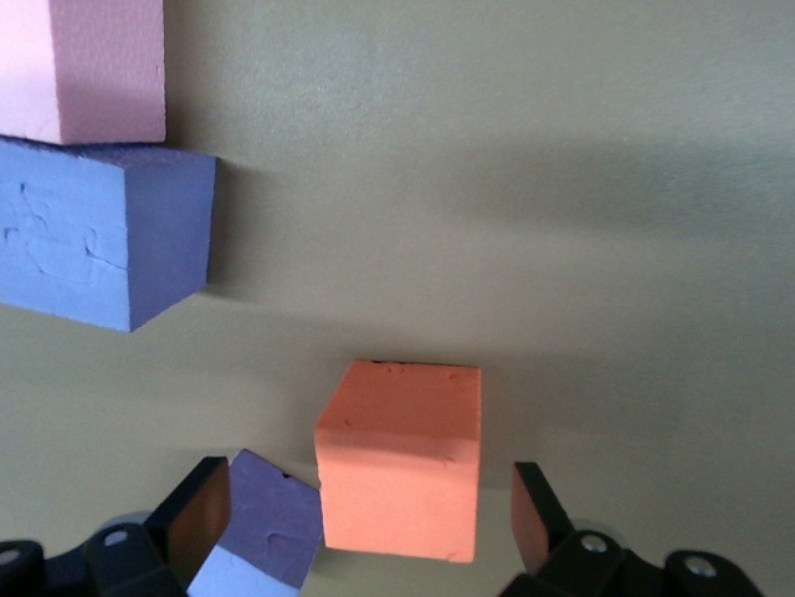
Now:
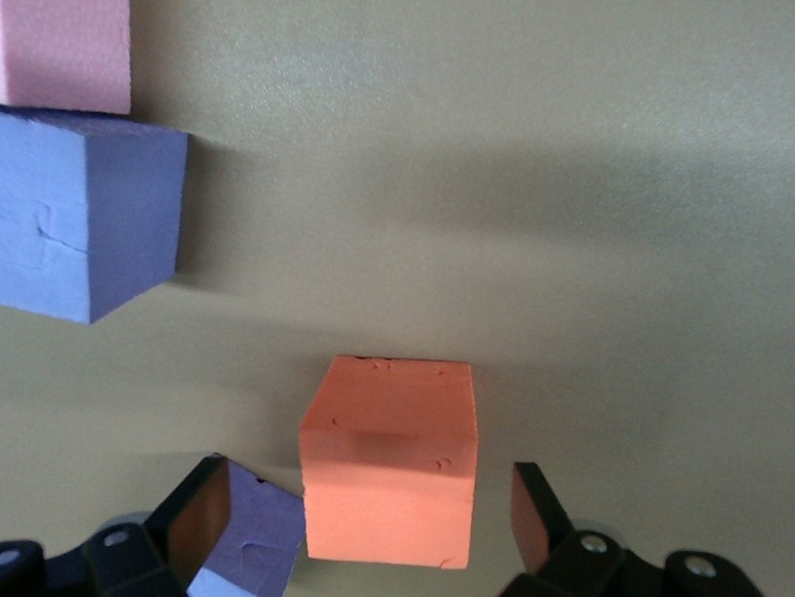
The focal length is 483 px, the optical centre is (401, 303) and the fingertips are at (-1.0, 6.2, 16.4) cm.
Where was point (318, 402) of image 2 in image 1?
[333, 404]
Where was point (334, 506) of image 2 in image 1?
[348, 502]
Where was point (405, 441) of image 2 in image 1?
[413, 442]
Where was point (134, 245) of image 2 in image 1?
[169, 261]
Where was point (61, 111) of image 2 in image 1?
[105, 144]
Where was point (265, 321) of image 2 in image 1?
[288, 327]
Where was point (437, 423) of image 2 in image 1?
[443, 425]
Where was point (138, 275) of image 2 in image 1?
[172, 287]
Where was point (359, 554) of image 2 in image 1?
[371, 545]
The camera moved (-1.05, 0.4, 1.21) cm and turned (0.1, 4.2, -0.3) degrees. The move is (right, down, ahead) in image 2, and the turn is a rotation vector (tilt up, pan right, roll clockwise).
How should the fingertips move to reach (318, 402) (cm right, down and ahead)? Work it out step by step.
Same point in image 1: (333, 404)
Lens distortion: small
With the camera's turn undone = (333, 404) rotated by (-0.1, -4.2, 0.3) degrees = (296, 406)
Shift in x = 296 - 318 = -22 px
Pixels from centre = 296 - 401 = -105 px
Depth = (focal length * move right - pixels from centre * move ahead) / shift = (483 * (-1.05) - (-105) * 1.21) / (-22) = (-507.15 - (-127.05)) / (-22) = -380.1 / (-22) = 17.3 cm
Right of the camera = (x - centre x) * depth / focal length = (318 - 401) * 17.3 / 483 = -3.0 cm
Down from the camera = (y - centre y) * depth / focal length = (402 - 303) * 17.3 / 483 = 3.5 cm
From the fingertips = (right, down, depth) - fingertips = (-3.0, 3.5, 17.3) - (-1.0, 6.2, 16.4) = (-2.0, -2.7, 0.9) cm
Would the fingertips close on that exact spot? no
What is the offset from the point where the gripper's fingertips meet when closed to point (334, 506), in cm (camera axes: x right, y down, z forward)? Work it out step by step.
Same point in image 1: (348, 502)
Lens distortion: small
With the camera's turn undone = (348, 502) rotated by (-0.1, -4.2, 0.3) degrees = (311, 505)
Shift in x = 311 - 334 = -23 px
Pixels from centre = 311 - 401 = -90 px
Depth = (focal length * move right - pixels from centre * move ahead) / shift = (483 * (-1.05) - (-90) * 1.21) / (-23) = (-507.15 - (-108.9)) / (-23) = -398.25 / (-23) = 17.3 cm
Right of the camera = (x - centre x) * depth / focal length = (334 - 401) * 17.3 / 483 = -2.4 cm
Down from the camera = (y - centre y) * depth / focal length = (506 - 303) * 17.3 / 483 = 7.3 cm
From the fingertips = (right, down, depth) - fingertips = (-2.4, 7.3, 17.3) - (-1.0, 6.2, 16.4) = (-1.4, 1.1, 0.9) cm
Would the fingertips close on that exact spot? maybe
